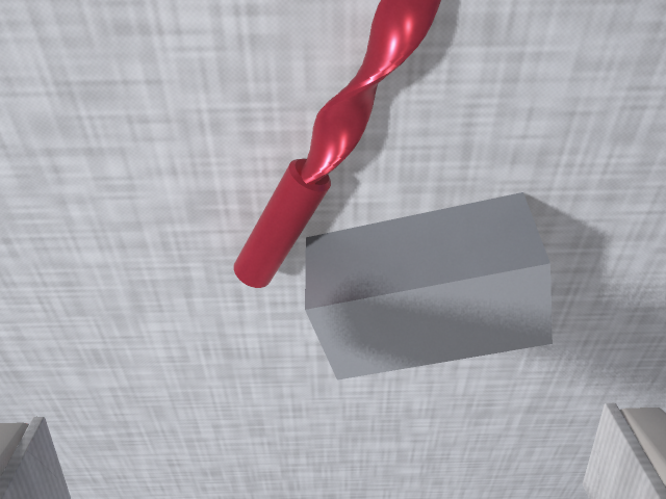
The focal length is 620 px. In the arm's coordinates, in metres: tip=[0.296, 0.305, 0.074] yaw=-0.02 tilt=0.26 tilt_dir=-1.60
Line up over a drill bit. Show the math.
Drill bit: at (332, 139)
Going straight down, the gripper lands at: (322, 177)
Gap right in the image ≈ 0.003 m
Gap up in the image ≈ 0.009 m
Image right, in the arm's axes = (cos(yaw), sin(yaw)) = (cos(-0.02), sin(-0.02)) = (1.000, -0.020)
Image up, in the arm's axes = (-sin(yaw), cos(yaw)) = (0.020, 1.000)
Move = gap right × image right + gap up × image up = 0.003 × (1.000, -0.020) + 0.009 × (0.020, 1.000) = (0.003, 0.009) m
New position = tip + move = (0.296, 0.305) + (0.003, 0.009) = (0.299, 0.314) m
Length of the move = √(0.003² + 0.009²) = 0.009 m
Lined up before moving (within 0.02 m)? 0.009 < 0.02, so yes
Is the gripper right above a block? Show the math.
Block: at (430, 288)
Going straight down, the gripper lands at: (322, 177)
Gap right in the image ≈ 0.025 m
Gap up in the image ≈ -0.021 m
Image right, in the arm's axes = (cos(yaw), sin(yaw)) = (cos(-0.02), sin(-0.02)) = (1.000, -0.020)
Image up, in the arm's axes = (-sin(yaw), cos(yaw)) = (0.020, 1.000)
Move = gap right × image right + gap up × image up = 0.025 × (1.000, -0.020) + (-0.021) × (0.020, 1.000) = (0.025, -0.022) m
New position = tip + move = (0.296, 0.305) + (0.025, -0.022) = (0.321, 0.283) m
Length of the move = √(0.025² + (-0.022)²) = 0.033 m
Lined up (within 0.02 m)? 0.033 ≥ 0.02, so no
